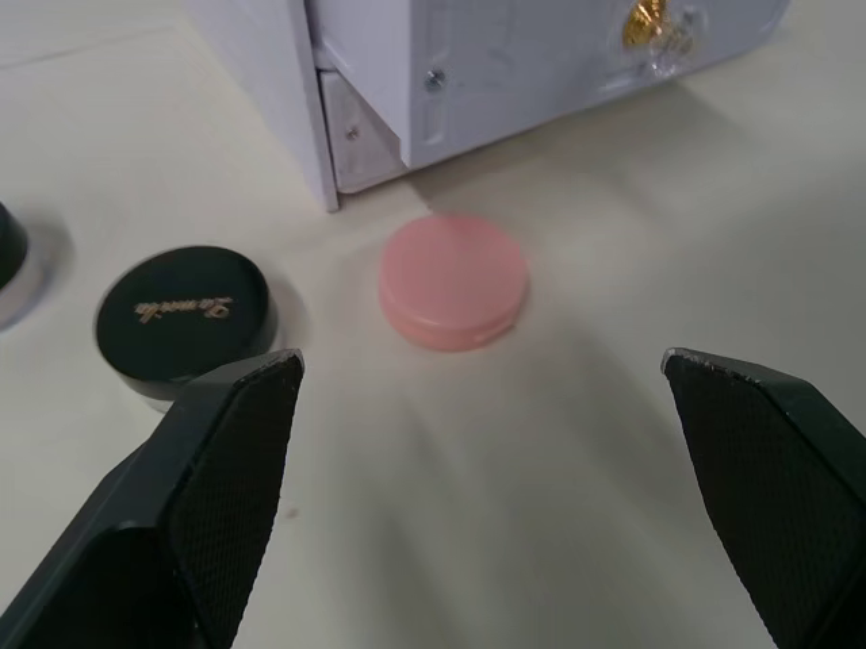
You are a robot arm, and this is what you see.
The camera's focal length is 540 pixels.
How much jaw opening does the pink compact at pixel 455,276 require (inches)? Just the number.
2.1
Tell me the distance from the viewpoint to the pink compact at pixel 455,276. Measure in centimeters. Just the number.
19.7
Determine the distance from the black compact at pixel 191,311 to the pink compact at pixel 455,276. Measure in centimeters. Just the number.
9.0
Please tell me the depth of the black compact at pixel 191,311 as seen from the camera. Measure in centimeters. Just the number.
16.7
